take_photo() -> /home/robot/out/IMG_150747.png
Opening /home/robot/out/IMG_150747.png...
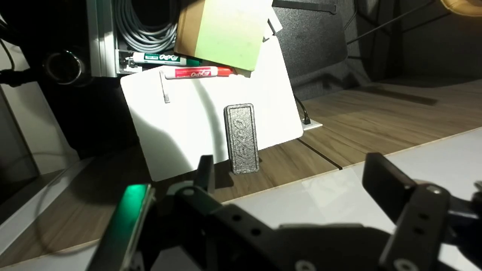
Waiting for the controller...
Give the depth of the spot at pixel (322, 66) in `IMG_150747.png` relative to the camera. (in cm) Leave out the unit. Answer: 60.7
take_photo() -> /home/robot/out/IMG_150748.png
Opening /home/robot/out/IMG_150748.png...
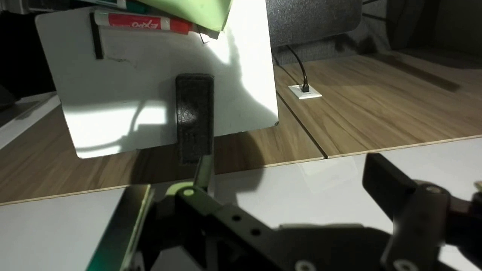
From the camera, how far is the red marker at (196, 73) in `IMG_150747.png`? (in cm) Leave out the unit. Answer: 49.7
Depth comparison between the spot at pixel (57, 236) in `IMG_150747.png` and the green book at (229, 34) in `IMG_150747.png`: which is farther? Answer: spot at pixel (57, 236) in `IMG_150747.png`
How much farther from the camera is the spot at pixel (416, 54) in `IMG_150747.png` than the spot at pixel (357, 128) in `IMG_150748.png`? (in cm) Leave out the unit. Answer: 74.8
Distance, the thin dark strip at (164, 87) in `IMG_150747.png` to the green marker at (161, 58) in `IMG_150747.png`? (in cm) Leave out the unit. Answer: 5.1
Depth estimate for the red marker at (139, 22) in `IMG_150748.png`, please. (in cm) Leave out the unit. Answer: 34.9
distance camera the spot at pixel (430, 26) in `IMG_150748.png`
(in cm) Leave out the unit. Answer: 134.6
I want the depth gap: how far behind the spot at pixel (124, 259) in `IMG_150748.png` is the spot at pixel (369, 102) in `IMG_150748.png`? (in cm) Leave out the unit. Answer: 79.4
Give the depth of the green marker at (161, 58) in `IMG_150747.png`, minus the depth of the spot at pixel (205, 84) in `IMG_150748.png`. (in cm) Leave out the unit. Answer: 12.5
